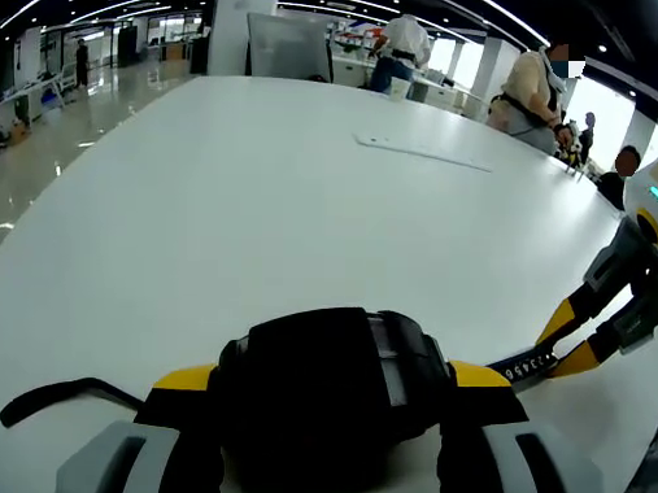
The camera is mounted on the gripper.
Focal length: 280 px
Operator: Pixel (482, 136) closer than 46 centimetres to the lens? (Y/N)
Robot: N.
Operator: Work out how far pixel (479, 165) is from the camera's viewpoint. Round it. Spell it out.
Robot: Fifty-two centimetres.
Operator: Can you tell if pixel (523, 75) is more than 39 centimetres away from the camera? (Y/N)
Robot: Y.
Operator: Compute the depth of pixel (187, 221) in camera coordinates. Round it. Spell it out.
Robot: Twenty-two centimetres.
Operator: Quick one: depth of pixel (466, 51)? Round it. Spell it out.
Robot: Four hundred seven centimetres.
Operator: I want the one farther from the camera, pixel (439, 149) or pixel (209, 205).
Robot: Pixel (439, 149).
